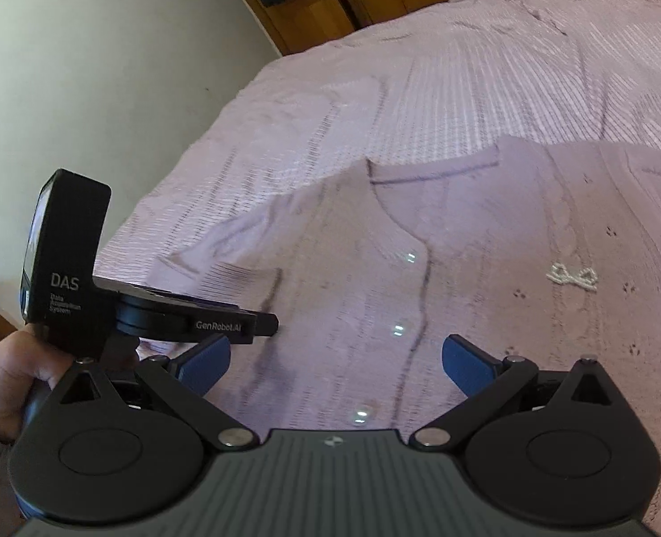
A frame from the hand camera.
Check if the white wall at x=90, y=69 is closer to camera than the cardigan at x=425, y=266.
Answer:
No.
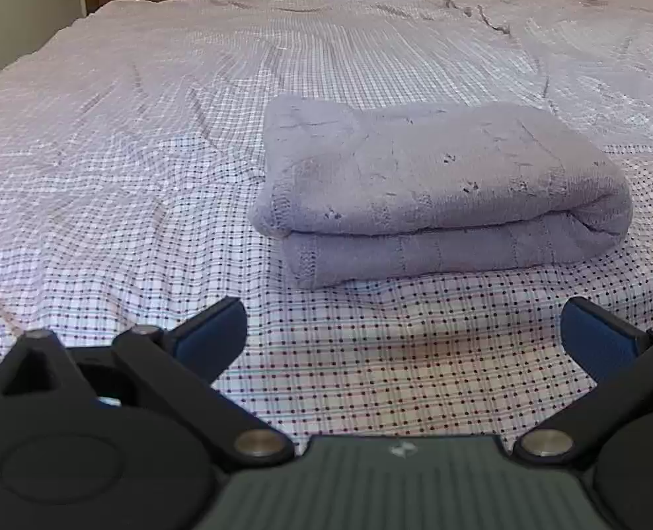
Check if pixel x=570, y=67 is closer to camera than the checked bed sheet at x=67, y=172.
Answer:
No.
